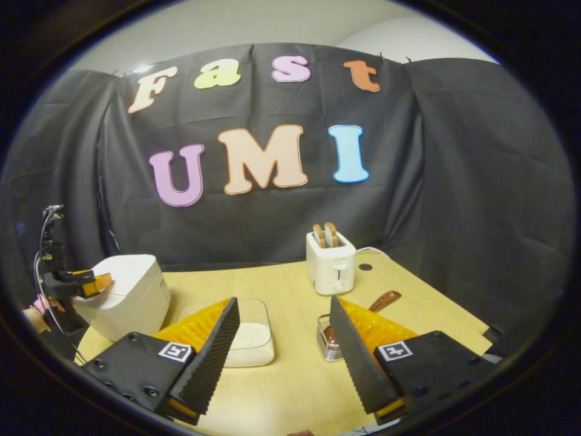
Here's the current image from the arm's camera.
Measured in 3D, the distance from the white toaster at column 331, row 263 to the surface at column 154, row 282 is 48.7 cm.
When the surface at column 198, row 241 and the white toaster at column 331, row 263 are compared by camera distance, the farther is the surface at column 198, row 241.
The surface at column 416, row 103 lies at roughly 74.8 cm from the camera.
In camera coordinates, the surface at column 154, row 282 has a depth of 37.9 cm.
The surface at column 316, row 217 sits 83.3 cm from the camera.
The range from the camera to the surface at column 241, row 357 is 26.3 cm.
Measured from the camera, the surface at column 140, row 293 is 30.7 cm away.
Seen from the camera, the surface at column 243, row 94 lies at a depth of 67.4 cm.
